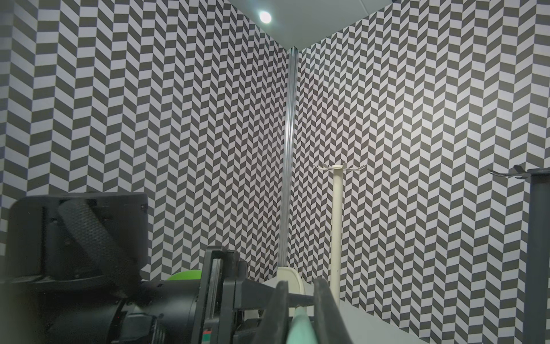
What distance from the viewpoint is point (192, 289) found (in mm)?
157

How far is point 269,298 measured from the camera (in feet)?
0.52

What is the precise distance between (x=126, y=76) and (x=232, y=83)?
0.29m

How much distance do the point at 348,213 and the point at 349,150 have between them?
194 mm

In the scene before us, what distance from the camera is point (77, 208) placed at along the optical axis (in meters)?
0.13

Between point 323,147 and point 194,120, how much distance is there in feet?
1.45

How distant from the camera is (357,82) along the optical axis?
64.0 centimetres

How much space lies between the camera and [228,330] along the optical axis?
134 mm

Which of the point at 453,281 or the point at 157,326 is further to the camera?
the point at 453,281

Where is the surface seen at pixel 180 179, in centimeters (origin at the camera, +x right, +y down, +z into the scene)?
(-30.1, 0.5, 56.4)

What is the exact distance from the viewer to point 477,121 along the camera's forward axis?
1.474 feet

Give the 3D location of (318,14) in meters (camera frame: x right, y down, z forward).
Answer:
(0.119, -0.509, 0.643)

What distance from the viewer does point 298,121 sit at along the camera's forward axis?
0.80 metres

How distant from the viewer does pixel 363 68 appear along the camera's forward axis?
24.81 inches

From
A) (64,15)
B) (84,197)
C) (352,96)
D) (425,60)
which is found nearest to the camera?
(84,197)

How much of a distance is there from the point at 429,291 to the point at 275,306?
59.9 centimetres

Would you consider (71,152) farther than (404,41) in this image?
No
